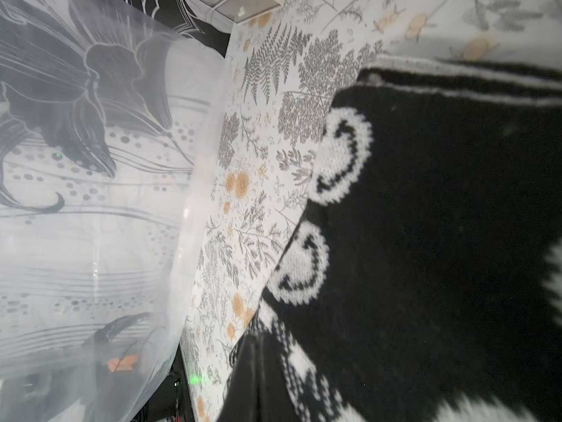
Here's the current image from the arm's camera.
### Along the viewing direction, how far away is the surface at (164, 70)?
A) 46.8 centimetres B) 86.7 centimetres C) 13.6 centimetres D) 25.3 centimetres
A)

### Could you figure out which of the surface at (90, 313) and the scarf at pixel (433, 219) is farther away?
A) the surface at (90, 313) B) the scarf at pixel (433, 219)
A)

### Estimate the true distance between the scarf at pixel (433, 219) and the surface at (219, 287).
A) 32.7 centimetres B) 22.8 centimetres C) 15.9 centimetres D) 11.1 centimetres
A)

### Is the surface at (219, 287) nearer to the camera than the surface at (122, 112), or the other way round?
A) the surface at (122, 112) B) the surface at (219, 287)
B)

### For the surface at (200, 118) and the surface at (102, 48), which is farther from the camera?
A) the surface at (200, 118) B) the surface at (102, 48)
A)

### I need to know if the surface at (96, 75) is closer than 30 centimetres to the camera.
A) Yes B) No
B)

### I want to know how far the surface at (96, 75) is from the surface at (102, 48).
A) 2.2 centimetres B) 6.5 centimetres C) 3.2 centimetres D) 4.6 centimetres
D)

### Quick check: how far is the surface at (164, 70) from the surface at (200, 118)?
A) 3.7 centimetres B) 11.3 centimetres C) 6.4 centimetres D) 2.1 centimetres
B)

